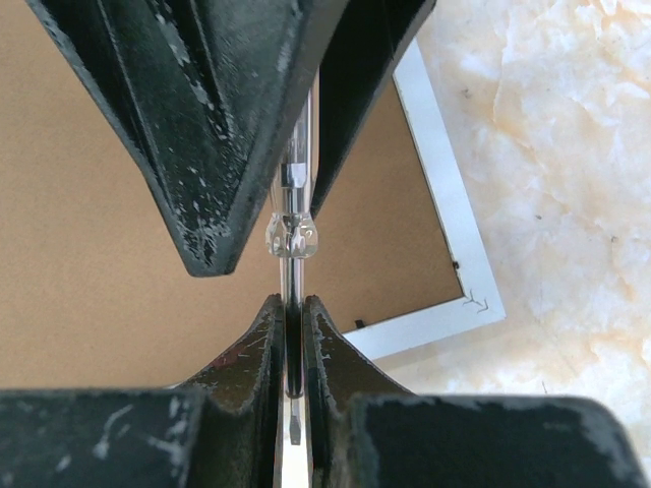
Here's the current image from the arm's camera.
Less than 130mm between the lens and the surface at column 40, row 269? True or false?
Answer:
false
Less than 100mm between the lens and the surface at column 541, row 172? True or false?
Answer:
false
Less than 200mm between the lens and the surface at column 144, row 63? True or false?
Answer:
true
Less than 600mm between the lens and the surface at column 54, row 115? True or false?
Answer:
true
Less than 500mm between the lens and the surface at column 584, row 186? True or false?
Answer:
true
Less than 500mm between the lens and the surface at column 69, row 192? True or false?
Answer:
true
